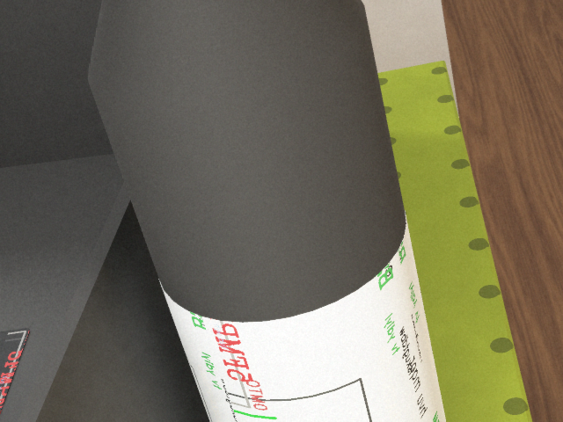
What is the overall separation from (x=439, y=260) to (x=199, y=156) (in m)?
0.316

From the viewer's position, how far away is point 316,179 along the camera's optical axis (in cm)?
32.5

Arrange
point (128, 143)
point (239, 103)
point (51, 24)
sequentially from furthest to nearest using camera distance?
1. point (51, 24)
2. point (128, 143)
3. point (239, 103)

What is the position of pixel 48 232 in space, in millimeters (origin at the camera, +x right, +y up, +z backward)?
(-151, -14, -719)

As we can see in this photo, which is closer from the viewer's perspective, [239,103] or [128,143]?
[239,103]

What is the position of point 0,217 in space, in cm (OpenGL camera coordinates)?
(-19.0, -0.4, -74.9)

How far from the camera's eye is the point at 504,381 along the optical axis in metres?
0.522

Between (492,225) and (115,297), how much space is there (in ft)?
5.008

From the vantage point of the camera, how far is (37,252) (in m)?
0.702

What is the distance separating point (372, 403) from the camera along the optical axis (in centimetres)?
37.5

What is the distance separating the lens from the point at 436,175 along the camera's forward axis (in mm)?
679

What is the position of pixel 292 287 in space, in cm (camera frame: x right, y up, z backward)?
(0.3, -2.3, -34.1)

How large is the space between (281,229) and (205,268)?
2.9cm

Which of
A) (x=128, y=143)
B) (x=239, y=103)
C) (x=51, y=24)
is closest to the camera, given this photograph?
(x=239, y=103)

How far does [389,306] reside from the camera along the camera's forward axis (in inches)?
14.35

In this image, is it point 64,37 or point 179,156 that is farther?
point 64,37

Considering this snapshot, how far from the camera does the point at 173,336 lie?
1.404 ft

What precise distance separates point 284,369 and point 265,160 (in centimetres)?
7.9

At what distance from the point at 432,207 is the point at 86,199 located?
23.8cm

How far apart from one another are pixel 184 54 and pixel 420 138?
0.429m

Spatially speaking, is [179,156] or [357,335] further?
[357,335]

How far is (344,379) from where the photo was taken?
1.197ft

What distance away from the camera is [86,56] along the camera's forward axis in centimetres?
74.5
